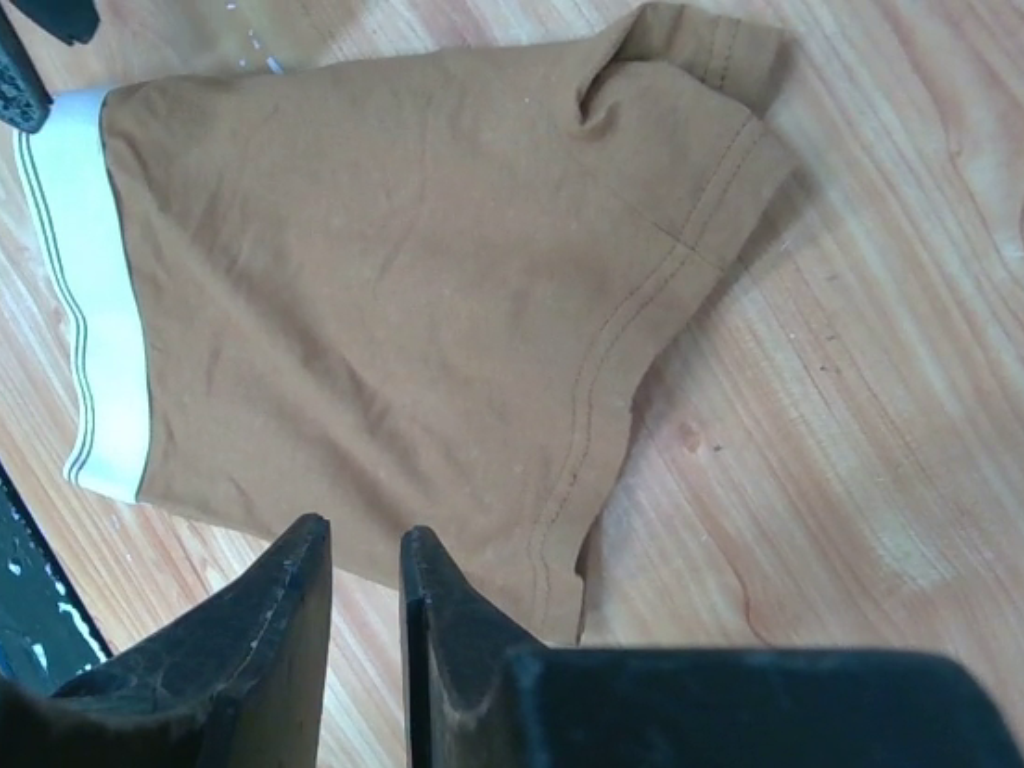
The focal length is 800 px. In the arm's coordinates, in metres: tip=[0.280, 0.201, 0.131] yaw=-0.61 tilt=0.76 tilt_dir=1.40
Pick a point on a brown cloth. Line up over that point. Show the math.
Brown cloth: at (438, 230)
Where the gripper would land: (513, 428)
Gap right in the picture ≈ -0.026 m
Gap up in the picture ≈ 0.061 m
Picture right, in the arm's axes = (cos(yaw), sin(yaw)) = (cos(-0.61), sin(-0.61)) = (0.820, -0.573)
Picture up, in the arm's axes = (-sin(yaw), cos(yaw)) = (0.573, 0.820)
Move = gap right * picture right + gap up * picture up = -0.026 * (0.820, -0.573) + 0.061 * (0.573, 0.820) = (0.014, 0.065) m
New position = tip + move = (0.280, 0.201) + (0.014, 0.065) = (0.294, 0.266) m
Length of the move = sqrt(0.014^2 + 0.065^2) = 0.066 m
Lined up to begin with (within 0.02 m)? 0.066 >= 0.02, so no
